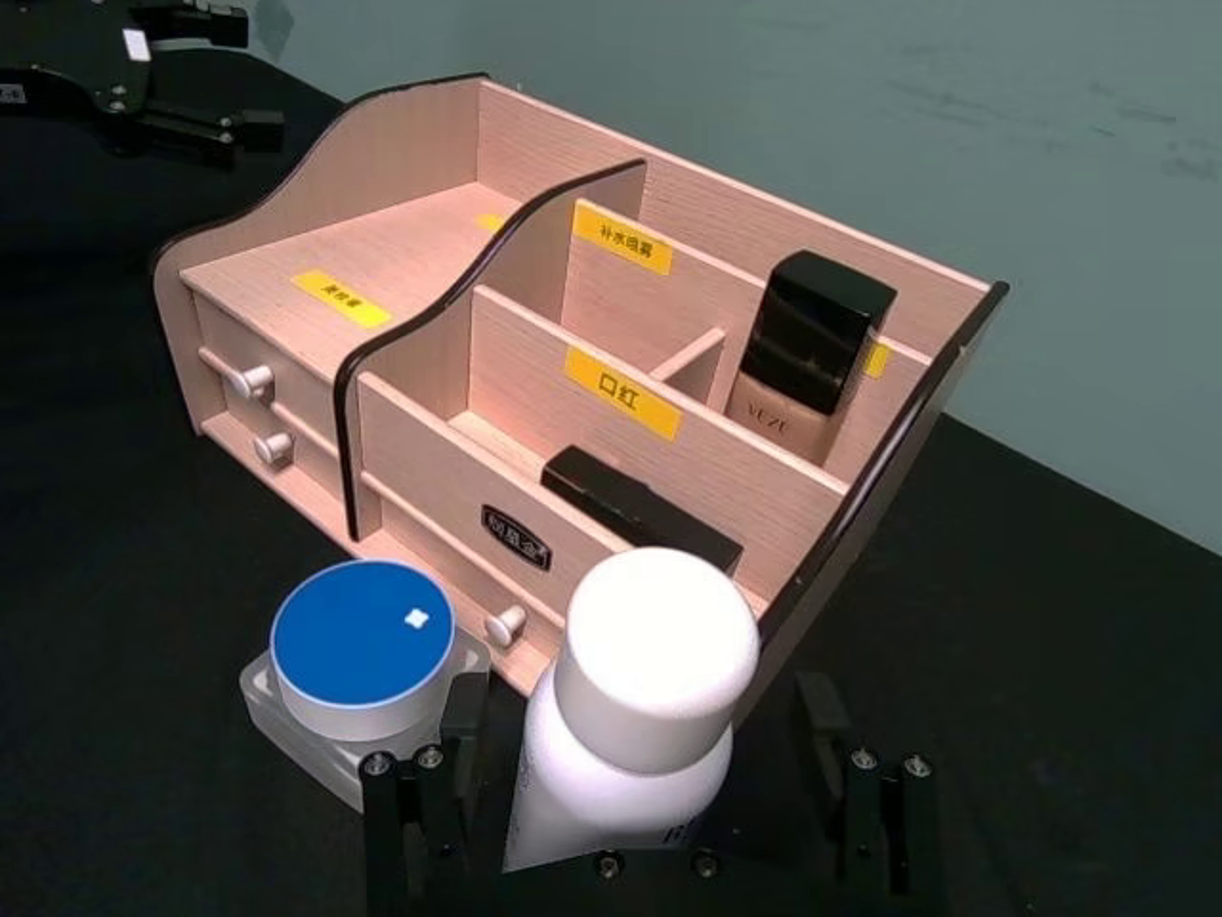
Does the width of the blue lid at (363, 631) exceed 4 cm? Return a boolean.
True
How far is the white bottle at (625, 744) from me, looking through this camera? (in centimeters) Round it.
13 cm.
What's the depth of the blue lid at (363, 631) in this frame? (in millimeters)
226 mm.
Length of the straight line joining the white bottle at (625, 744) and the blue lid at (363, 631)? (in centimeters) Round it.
12 cm.
